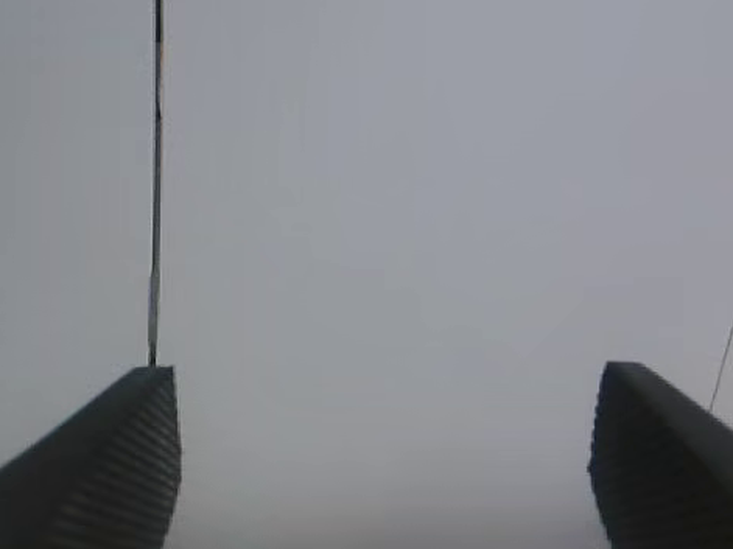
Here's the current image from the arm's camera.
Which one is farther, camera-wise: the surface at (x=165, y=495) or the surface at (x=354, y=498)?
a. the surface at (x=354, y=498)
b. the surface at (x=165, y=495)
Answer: a
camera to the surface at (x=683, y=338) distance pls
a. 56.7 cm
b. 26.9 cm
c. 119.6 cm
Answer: a
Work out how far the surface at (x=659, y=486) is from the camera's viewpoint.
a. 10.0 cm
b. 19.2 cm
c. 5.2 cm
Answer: a
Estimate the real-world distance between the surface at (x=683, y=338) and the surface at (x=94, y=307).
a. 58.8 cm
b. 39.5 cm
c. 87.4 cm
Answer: b
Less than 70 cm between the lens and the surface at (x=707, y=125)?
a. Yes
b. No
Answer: a
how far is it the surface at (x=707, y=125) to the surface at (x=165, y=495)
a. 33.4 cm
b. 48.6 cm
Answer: b
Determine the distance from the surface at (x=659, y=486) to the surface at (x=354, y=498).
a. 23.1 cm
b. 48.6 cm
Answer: b
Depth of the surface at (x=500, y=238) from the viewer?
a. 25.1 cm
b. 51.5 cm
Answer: b
